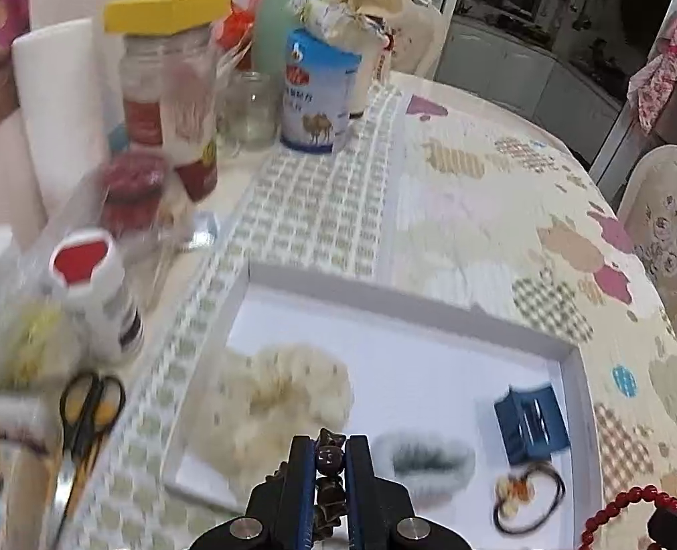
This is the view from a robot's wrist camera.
Q1. Depth reading at the surface at (87,147)?
A1. Somewhere near 0.340 metres.

Q2. What's the camera depth reading for the surface at (254,154)?
A2. Maybe 0.564 metres.

Q3. Which has the larger distance to the camera, the paper roll at (65,114) or the surface at (254,159)?
A3. My answer is the surface at (254,159).

